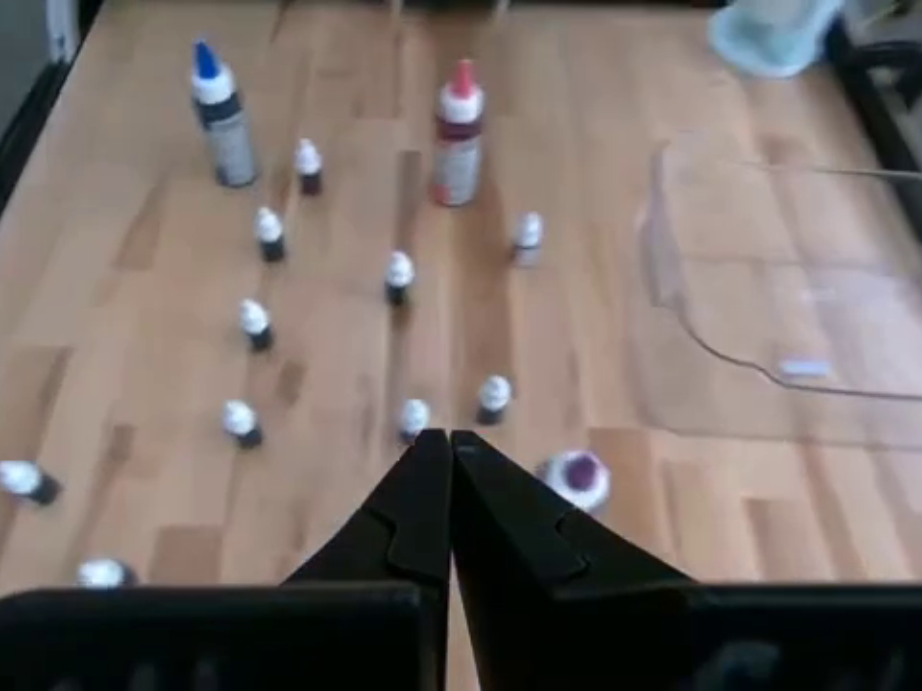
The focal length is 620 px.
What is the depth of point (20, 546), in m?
0.360
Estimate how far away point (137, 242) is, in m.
0.476
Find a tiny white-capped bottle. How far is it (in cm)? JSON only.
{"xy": [254, 317], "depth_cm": 40.1}
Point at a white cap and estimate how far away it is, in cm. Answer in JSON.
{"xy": [237, 411], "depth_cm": 36.2}
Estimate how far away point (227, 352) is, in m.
0.428
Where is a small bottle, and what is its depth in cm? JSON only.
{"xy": [458, 118], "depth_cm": 42.2}
